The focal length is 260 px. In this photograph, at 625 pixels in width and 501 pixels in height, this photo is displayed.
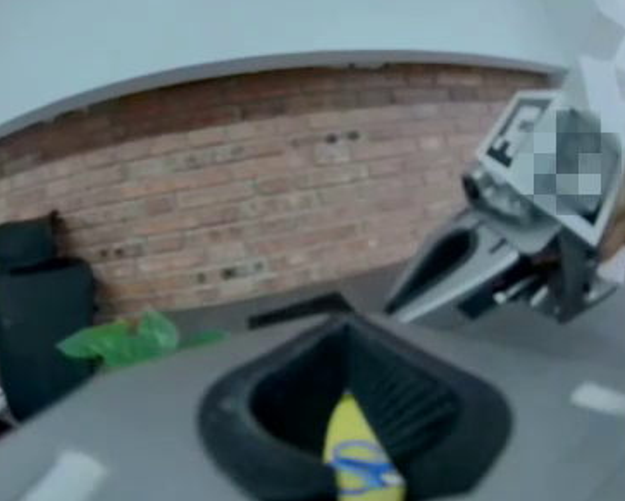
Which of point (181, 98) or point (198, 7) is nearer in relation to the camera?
point (198, 7)

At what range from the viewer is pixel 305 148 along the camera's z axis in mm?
729

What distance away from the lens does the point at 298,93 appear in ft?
2.225

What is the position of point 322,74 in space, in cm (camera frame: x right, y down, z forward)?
(2.2, -53.2, 66.8)

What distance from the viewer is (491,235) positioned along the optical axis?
152mm

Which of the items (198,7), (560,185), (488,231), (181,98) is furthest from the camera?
(181,98)

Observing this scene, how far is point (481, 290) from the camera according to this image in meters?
0.145

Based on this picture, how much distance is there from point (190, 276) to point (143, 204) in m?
0.261

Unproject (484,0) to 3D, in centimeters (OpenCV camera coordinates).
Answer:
(60.4, -85.2, 51.3)

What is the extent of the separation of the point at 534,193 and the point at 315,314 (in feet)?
1.500

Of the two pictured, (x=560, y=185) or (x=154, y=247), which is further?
(x=154, y=247)

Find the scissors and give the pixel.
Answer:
[365, 470]

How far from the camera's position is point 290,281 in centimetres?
83.3

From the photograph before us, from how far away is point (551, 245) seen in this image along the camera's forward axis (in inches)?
4.47

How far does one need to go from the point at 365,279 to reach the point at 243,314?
1.210 ft

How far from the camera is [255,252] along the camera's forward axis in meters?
0.796

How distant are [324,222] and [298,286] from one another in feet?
0.717

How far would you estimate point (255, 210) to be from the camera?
0.763 m
